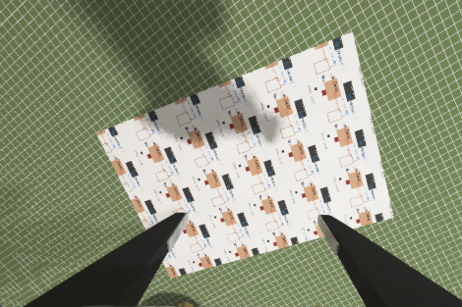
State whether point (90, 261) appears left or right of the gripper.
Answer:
Left, as far as I can tell.
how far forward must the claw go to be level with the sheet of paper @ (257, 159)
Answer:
Still 11.2 cm.
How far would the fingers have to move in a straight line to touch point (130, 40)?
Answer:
Estimated at 22.2 cm.
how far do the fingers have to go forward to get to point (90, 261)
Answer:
Point (90, 261): 11.8 cm.
